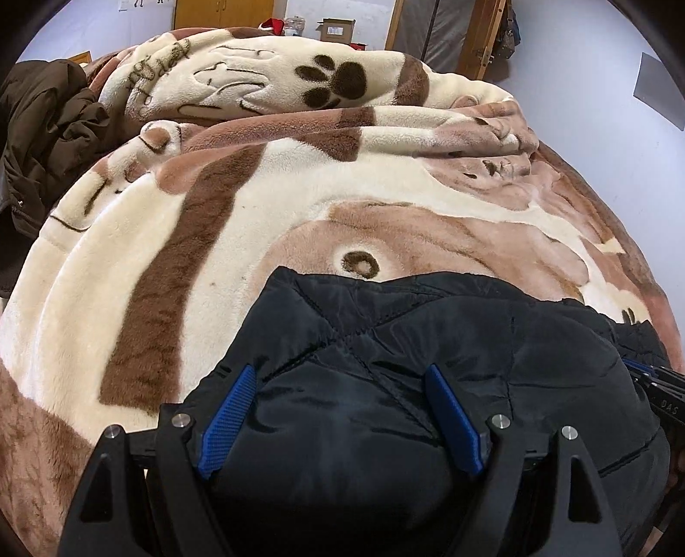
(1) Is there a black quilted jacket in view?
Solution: yes
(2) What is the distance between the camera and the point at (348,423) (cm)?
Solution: 10.1
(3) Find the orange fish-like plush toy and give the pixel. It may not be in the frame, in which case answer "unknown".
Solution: unknown
